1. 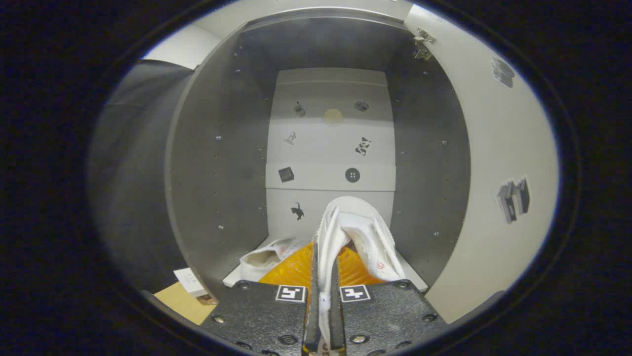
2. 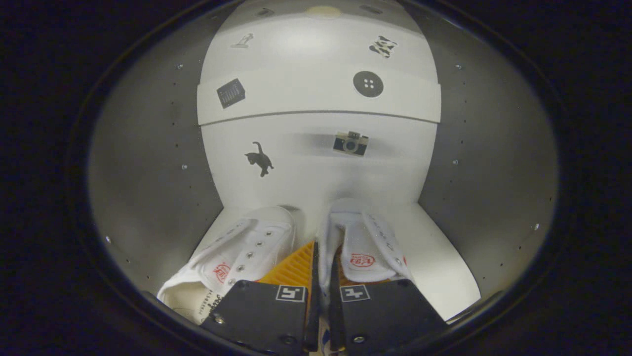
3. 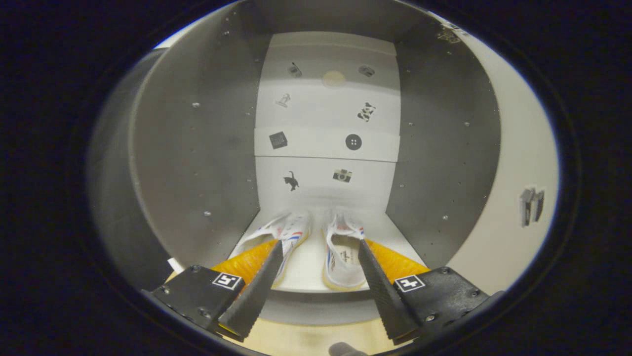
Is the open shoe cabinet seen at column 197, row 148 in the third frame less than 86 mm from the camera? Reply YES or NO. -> NO
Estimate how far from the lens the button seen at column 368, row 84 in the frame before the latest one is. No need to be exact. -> 151 mm
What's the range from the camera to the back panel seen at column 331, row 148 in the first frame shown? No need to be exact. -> 398 mm
